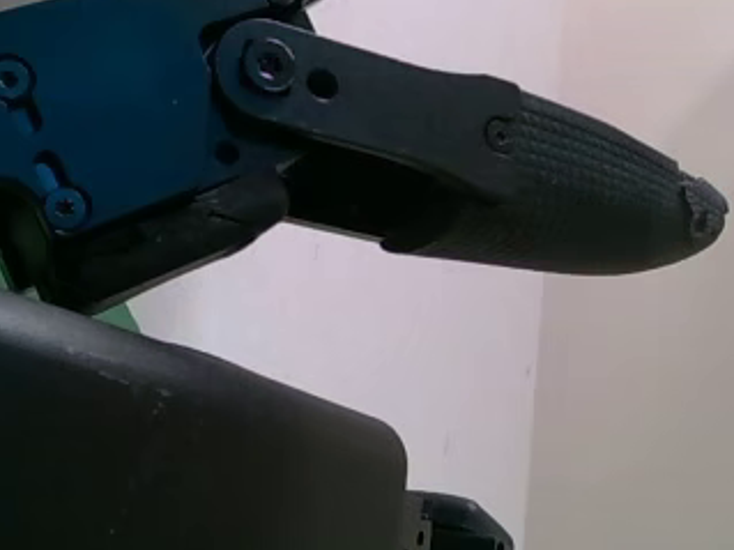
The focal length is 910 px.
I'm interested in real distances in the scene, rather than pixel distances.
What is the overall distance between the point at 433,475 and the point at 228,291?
207 millimetres

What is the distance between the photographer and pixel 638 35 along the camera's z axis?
871 mm

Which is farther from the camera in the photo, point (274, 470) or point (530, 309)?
point (530, 309)

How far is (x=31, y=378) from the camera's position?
2.42 inches

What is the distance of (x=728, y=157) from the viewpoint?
2.684 feet

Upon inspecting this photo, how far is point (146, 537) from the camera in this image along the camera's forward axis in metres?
0.068

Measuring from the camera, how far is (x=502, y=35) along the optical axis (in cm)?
59.2

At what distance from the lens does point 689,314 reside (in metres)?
0.788

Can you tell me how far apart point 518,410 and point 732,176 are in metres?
0.352

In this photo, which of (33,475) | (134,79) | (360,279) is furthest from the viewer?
(360,279)

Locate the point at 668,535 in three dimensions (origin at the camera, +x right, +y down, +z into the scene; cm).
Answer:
(23.8, 20.5, 74.0)

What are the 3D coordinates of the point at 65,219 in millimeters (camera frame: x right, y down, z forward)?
(-27, -5, 80)

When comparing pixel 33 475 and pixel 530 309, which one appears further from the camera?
pixel 530 309

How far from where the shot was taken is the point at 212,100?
0.287 feet

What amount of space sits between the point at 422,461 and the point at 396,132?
1.278 ft

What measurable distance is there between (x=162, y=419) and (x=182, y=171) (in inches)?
1.03

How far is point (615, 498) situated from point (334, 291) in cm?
47.0

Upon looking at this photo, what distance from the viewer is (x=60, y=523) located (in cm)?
6.3

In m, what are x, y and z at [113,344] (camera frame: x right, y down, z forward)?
(-0.019, 0.005, 0.068)

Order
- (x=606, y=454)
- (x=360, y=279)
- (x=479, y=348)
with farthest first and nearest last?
(x=606, y=454)
(x=479, y=348)
(x=360, y=279)

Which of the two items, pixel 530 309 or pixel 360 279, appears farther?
pixel 530 309

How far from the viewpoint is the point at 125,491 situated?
0.067 metres
